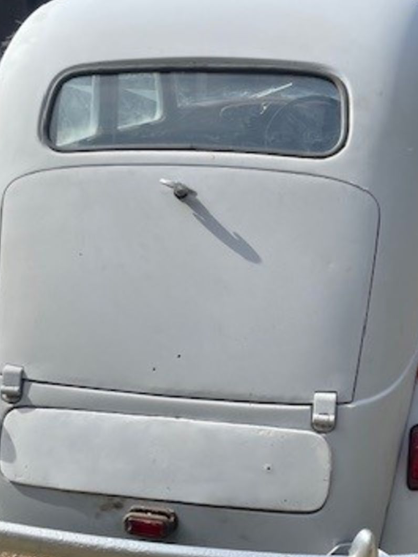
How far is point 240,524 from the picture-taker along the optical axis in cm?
236

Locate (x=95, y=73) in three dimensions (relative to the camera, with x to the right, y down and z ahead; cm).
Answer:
(-39, -70, 286)

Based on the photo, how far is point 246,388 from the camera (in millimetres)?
2411

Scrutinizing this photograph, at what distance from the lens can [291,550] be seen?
2.35 metres

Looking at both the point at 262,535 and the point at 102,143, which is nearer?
the point at 262,535

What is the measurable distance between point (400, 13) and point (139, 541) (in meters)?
1.94

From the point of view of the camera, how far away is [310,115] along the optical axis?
107 inches

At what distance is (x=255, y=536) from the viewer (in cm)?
236

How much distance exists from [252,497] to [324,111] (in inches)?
48.9

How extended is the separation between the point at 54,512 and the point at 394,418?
41.8 inches

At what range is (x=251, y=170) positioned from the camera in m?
2.59

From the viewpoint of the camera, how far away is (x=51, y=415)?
2.49 meters

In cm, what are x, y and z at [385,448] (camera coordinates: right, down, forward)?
(52, 50, 246)

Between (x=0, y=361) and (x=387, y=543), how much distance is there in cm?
131

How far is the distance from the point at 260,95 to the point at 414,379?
3.44ft

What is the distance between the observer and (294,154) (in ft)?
8.63

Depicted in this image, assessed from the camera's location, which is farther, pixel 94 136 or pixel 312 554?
pixel 94 136

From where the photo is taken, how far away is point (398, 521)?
2488 millimetres

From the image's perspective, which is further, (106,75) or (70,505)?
(106,75)

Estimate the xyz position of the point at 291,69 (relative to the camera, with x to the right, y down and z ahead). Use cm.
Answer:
(27, -68, 275)

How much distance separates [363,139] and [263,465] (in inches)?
41.0
